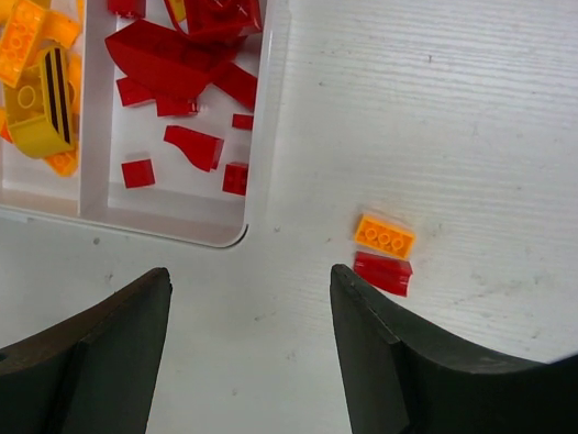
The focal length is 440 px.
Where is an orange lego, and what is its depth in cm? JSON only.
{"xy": [378, 235], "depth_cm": 25.1}
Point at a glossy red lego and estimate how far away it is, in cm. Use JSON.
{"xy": [202, 149], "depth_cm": 24.9}
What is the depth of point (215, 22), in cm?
19.9
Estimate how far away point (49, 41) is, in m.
0.25
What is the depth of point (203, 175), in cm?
26.9
